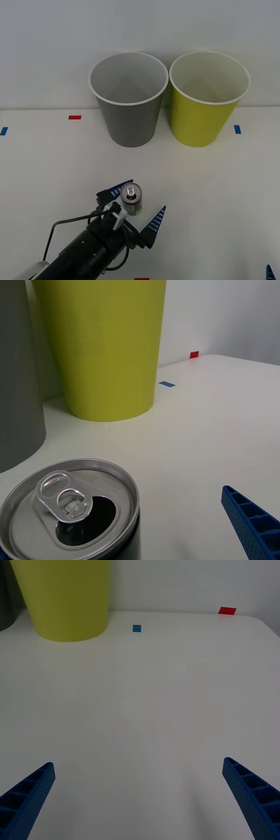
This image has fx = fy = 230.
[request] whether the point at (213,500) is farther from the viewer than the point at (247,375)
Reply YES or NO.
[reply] NO.
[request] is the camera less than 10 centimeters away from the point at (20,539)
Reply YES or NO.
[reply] YES.
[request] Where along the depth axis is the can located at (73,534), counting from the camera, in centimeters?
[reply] 8.0 centimeters.
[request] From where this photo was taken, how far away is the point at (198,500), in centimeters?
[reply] 21.7 centimeters.
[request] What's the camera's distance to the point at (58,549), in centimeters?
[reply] 7.2 centimeters.
